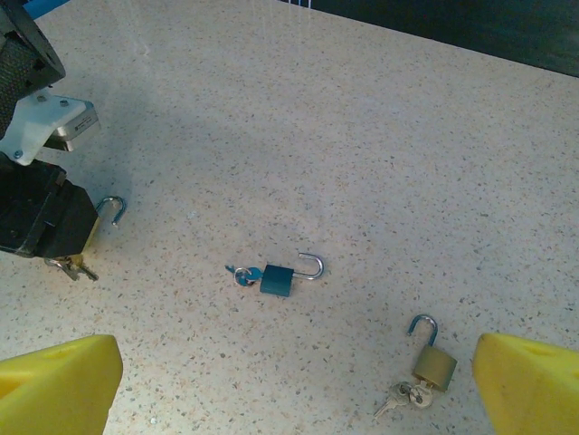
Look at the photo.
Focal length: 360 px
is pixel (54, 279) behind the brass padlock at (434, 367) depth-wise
yes

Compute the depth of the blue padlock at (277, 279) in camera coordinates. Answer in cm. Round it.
29

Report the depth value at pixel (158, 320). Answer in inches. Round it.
11

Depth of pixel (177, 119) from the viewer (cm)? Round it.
42

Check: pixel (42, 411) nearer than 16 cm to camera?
yes

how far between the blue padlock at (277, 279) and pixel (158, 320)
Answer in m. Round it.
0.10

